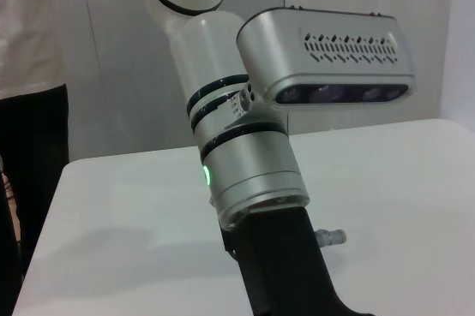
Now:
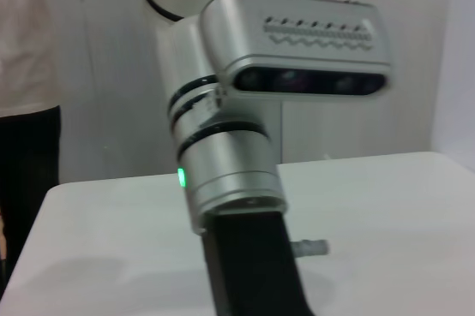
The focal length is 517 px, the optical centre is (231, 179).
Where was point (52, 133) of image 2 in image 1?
[61, 111]
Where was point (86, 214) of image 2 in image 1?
[103, 189]
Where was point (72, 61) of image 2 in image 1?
[75, 38]
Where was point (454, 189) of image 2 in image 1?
[464, 153]
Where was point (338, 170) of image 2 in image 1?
[348, 139]
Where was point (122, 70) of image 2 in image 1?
[125, 46]
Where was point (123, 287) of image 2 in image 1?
[145, 257]
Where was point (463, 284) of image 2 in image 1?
out of view
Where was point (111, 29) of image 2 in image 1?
[113, 5]
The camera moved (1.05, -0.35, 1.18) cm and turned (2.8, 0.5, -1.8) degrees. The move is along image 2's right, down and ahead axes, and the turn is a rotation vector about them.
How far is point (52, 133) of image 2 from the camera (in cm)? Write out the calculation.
In image 1: (61, 111)
Lens distortion: small
Corrected for the turn = (61, 111) rotated by (-2.8, -0.5, 1.8) degrees = (59, 131)
Parallax in x = 59 - 52 = 7 px, too small to triangulate
Depth by eye ≈ 126.6 cm
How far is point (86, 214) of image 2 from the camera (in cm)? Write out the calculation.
In image 1: (103, 189)
Lens distortion: small
Corrected for the turn = (103, 189) rotated by (-2.8, -0.5, 1.8) degrees = (97, 210)
Parallax in x = 97 - 86 = 11 px
Pixels from centre = 97 - 231 = -134 px
Depth = (focal length × move right - pixels from centre × move ahead) / parallax = (517 × 1.05 - (-134) × 1.18) / 11 = (542.85 - (-158.12)) / 11 = 700.97 / 11 = 63.7 cm
